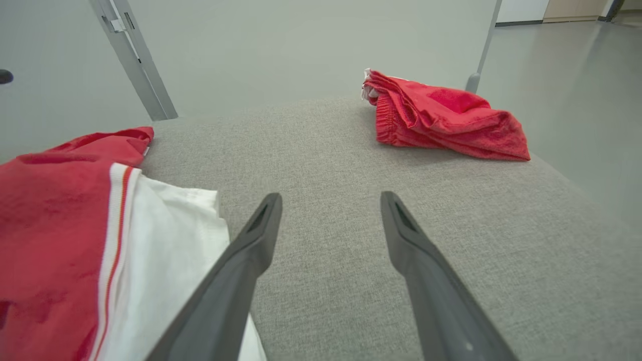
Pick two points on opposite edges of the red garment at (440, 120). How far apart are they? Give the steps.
Physical size ≈ 15.3 cm
Endpoints: (376, 106), (526, 139)
Size in pixels = √((526 - 376)² + (139 - 106)²) = 154 px
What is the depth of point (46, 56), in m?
0.552
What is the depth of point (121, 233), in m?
0.142
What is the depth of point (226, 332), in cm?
6.0
